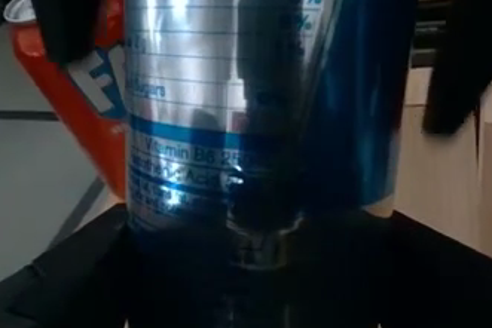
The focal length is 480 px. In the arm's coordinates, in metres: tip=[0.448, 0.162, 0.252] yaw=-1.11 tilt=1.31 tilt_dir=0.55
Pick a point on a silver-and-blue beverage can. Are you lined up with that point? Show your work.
Silver-and-blue beverage can: pixel (246, 66)
Going straight down, the gripper lands at: (250, 227)
Error right in the image ≈ 0.012 m
Error up in the image ≈ -0.016 m, ignoring height (the point only appears above the landing spot because of the viewpoint)
Image right, in the arm's axes = (cos(yaw), sin(yaw)) = (cos(-1.11), sin(-1.11)) = (0.445, -0.896)
Image up, in the arm's axes = (-sin(yaw), cos(yaw)) = (0.896, 0.445)
Move = error right × image right + error up × image up = 0.012 × (0.445, -0.896) + (-0.016) × (0.896, 0.445) = (-0.009, -0.018) m
Target = tip + move = (0.448, 0.162) + (-0.009, -0.018) = (0.439, 0.144) m
Distance to move = √((-0.009)² + (-0.018)²) = 0.02012 m
Lined up (within 0.02 m)? 0.02012 ≥ 0.02, so no
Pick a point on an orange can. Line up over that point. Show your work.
Orange can: pixel (72, 80)
Going straight down, the gripper lands at: (250, 227)
Error right in the image ≈ -0.074 m
Error up in the image ≈ 0.114 m
Image right, in the arm's axes = (cos(yaw), sin(yaw)) = (cos(-1.11), sin(-1.11)) = (0.445, -0.896)
Image up, in the arm's axes = (-sin(yaw), cos(yaw)) = (0.896, 0.445)
Move = error right × image right + error up × image up = -0.074 × (0.445, -0.896) + 0.114 × (0.896, 0.445) = (0.069, 0.117) m
Target = tip + move = (0.448, 0.162) + (0.069, 0.117) = (0.517, 0.279) m
Distance to move = √(0.069² + 0.117²) = 0.136 m
Lined up before moving (within 0.02 m)? 0.136 ≥ 0.02, so no
